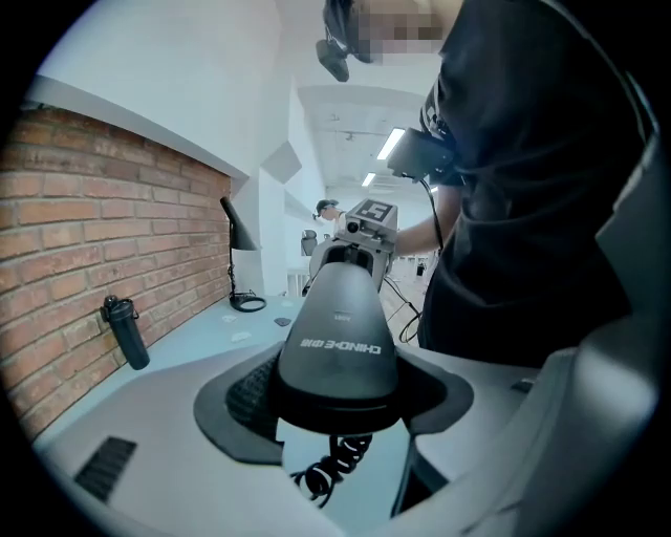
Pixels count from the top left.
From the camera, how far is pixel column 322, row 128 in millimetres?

approx. 2432 millimetres

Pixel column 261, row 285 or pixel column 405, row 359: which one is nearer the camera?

pixel column 405, row 359

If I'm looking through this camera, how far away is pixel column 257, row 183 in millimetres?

approx. 759 millimetres

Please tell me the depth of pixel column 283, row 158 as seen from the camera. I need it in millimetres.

approx. 838 millimetres

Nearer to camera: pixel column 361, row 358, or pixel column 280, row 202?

pixel column 361, row 358

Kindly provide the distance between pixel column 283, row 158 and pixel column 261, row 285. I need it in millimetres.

approx. 786 millimetres

